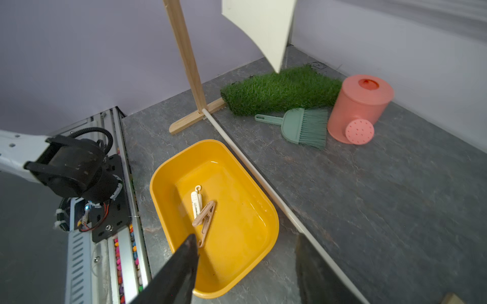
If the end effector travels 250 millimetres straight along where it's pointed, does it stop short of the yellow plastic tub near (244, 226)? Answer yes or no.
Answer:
no
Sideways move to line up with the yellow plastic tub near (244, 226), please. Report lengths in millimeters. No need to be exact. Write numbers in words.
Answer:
left three millimetres
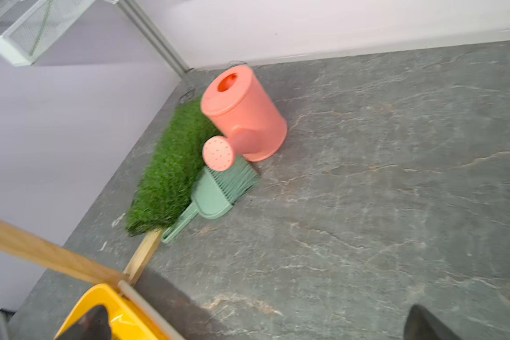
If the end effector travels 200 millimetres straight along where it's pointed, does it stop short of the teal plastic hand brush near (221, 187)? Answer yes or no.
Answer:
yes
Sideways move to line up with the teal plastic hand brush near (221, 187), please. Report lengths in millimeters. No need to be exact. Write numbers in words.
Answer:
left fifty-nine millimetres
